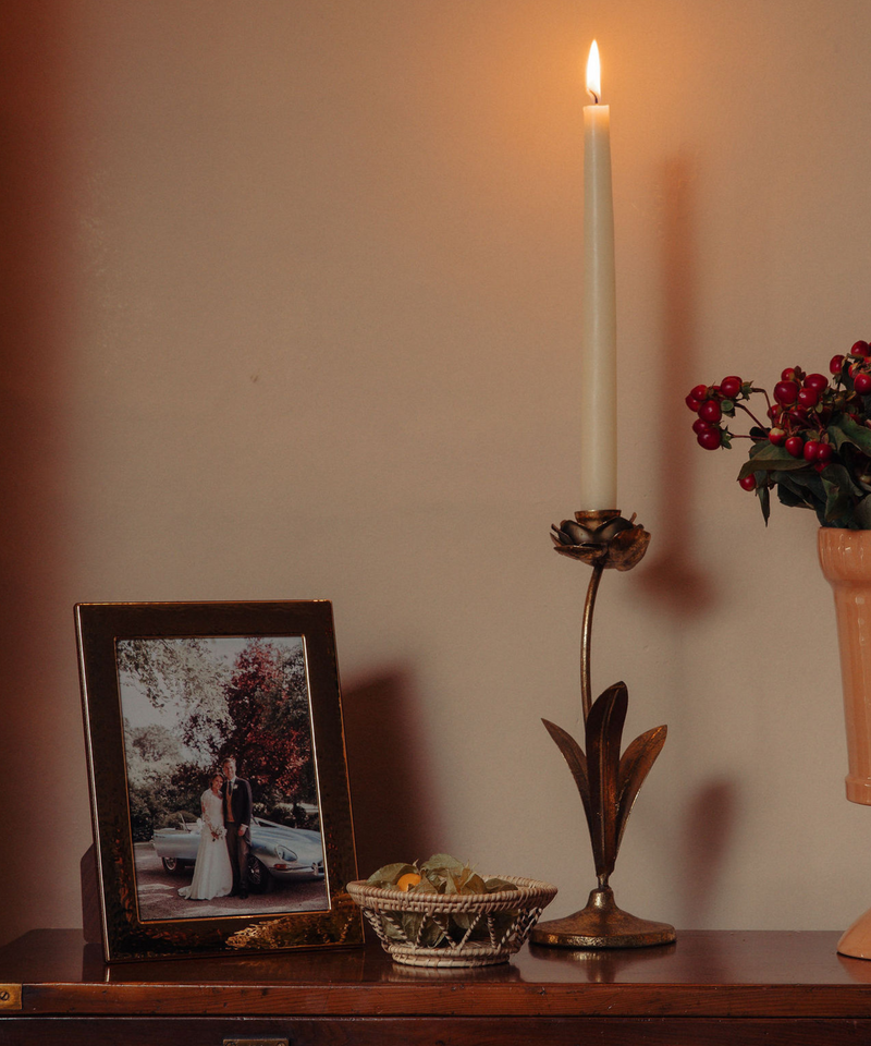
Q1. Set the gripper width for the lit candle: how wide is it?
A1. 2.1cm

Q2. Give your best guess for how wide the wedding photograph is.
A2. 12.0cm

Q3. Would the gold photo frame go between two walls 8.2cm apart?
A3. no

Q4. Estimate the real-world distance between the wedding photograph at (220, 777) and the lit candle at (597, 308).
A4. 38.5cm

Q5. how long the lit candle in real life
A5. 30.0cm

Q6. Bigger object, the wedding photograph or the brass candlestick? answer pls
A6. the brass candlestick

